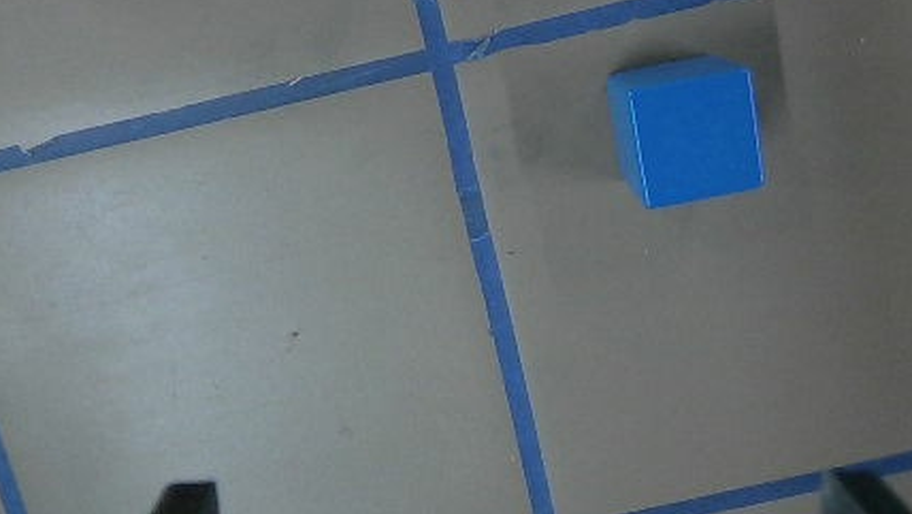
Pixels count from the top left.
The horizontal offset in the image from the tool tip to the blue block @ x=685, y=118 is 8.3cm right.
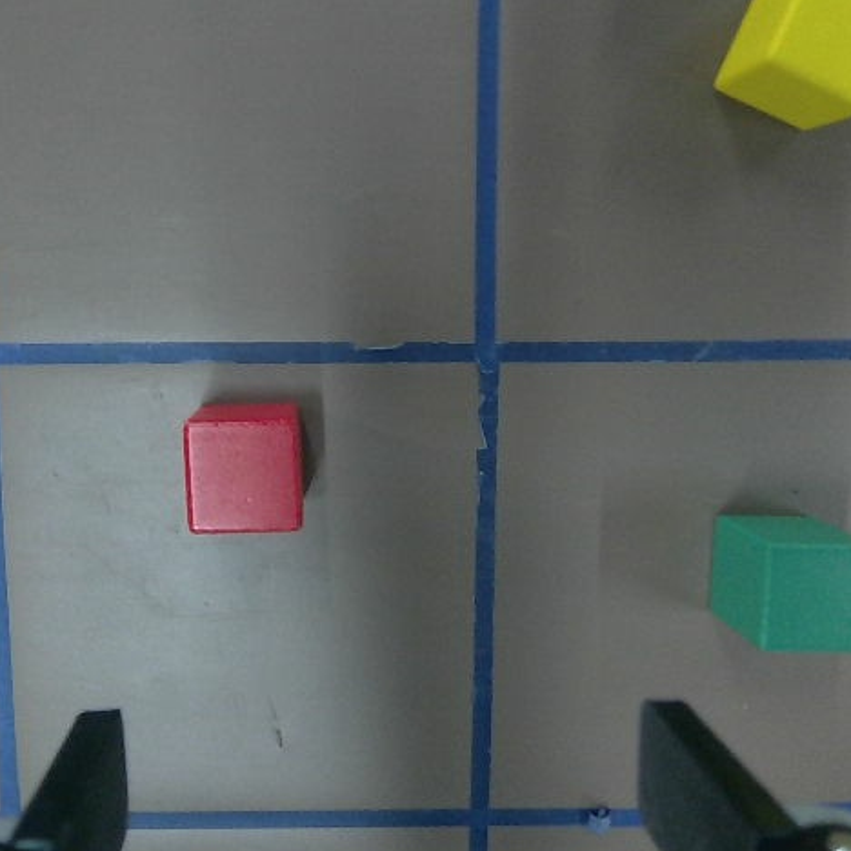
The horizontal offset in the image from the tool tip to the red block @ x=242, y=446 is 4.3cm left.
